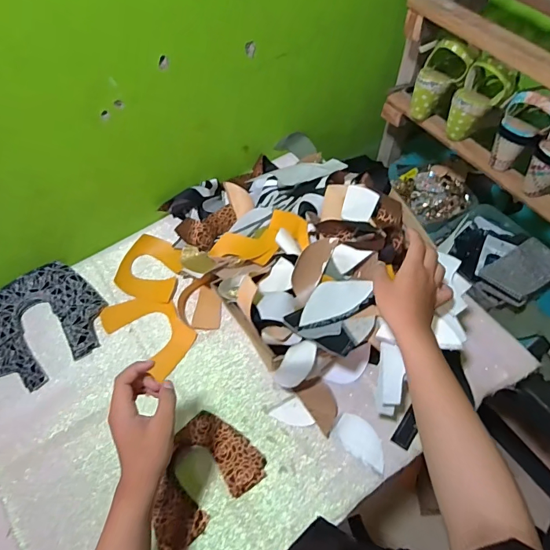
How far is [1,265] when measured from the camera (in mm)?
746

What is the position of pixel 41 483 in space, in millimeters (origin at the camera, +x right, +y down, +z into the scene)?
(-339, 302, 621)

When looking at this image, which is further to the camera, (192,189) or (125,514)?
(192,189)

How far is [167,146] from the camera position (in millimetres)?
730

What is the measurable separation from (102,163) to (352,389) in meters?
0.549

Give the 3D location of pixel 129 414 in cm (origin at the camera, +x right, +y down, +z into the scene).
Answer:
(-15.0, 14.3, 43.6)

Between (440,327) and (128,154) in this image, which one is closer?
(440,327)

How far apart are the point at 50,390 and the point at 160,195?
383 mm

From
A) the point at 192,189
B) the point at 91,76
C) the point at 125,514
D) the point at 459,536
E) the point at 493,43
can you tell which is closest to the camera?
the point at 459,536

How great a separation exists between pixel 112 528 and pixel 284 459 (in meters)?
0.269

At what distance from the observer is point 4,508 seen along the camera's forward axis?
1.982 feet

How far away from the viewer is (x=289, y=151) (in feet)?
2.989

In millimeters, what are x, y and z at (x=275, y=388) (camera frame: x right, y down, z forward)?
(2, 180, 672)

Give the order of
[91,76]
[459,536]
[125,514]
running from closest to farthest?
[459,536] < [125,514] < [91,76]

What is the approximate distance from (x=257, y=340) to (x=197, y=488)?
0.739ft

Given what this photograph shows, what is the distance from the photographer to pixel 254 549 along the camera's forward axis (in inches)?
22.55

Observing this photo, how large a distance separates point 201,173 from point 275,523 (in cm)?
60.9

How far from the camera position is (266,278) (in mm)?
673

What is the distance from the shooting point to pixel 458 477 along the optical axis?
0.388 meters

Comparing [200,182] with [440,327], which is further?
[200,182]

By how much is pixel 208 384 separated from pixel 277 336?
0.516 feet

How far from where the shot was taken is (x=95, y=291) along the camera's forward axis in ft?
2.457

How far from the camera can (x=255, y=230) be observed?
0.744 meters
